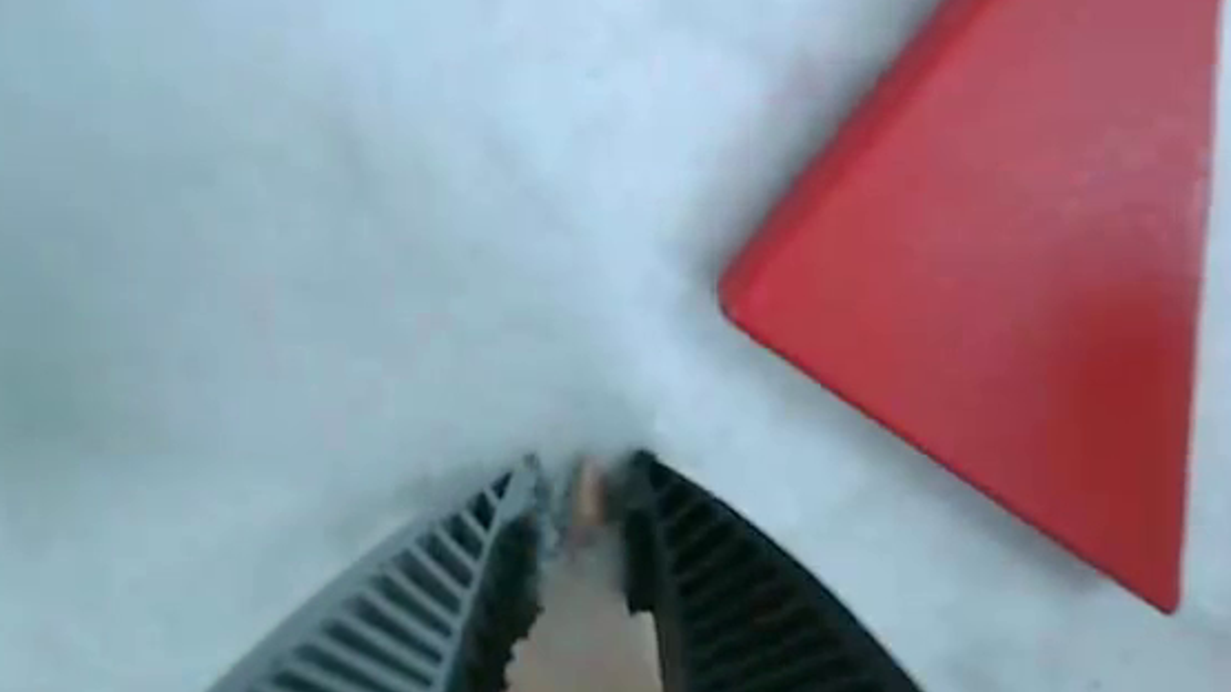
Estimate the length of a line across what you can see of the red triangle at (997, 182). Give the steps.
Real size: about 4.1 cm
Edge pixels: (810, 168), (1208, 198)
Size in pixels = sqrt((1208 - 810)^2 + (198 - 168)^2) = 399 px
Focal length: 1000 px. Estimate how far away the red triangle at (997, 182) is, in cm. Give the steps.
Distance from the camera = focal length * real size / size in pixels = 1000 * 4.1 / 399 = 10.3 cm
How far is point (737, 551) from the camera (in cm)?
10.7
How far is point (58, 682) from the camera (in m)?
0.136
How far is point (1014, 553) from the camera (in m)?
0.127
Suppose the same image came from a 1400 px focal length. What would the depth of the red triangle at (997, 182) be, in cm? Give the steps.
Distance from the camera = focal length * real size / size in pixels = 1400 * 4.1 / 399 = 14.4 cm
